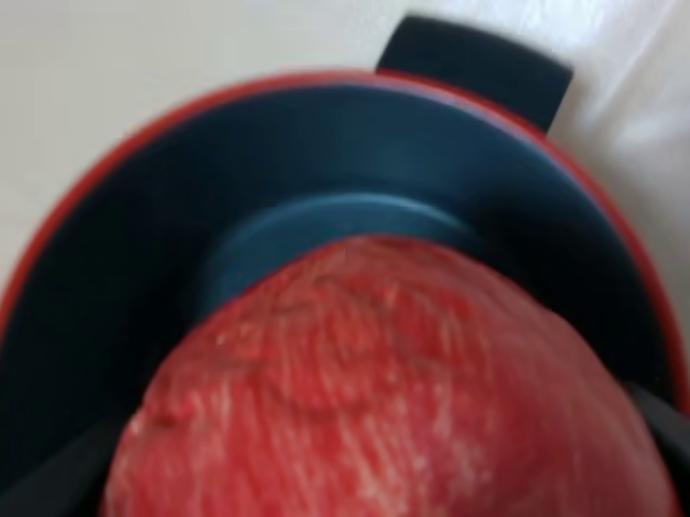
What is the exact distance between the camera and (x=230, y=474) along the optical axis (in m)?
0.076

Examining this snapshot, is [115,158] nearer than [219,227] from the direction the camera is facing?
Yes

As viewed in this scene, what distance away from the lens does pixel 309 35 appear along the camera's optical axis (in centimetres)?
23.1

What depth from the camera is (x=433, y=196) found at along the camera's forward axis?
0.678ft

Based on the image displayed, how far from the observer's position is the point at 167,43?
0.235 m

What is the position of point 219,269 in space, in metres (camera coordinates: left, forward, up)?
(0.043, 0.214, -0.002)

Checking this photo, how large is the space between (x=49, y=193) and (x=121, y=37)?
0.062 m

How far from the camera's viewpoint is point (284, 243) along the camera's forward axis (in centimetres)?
21.3

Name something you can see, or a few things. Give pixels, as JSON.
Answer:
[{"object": "apple", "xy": [388, 399]}]

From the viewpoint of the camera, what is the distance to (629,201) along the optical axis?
8.22 inches

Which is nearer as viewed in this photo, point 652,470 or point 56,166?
point 652,470

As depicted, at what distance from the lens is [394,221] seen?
0.692 ft

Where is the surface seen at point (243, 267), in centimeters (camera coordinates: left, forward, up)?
(3.5, 21.3, -0.2)

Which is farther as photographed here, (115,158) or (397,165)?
(397,165)

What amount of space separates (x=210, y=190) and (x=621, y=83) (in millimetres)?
137

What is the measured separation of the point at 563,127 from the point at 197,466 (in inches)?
6.95

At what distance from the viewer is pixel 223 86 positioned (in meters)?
0.230

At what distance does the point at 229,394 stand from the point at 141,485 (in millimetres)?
14
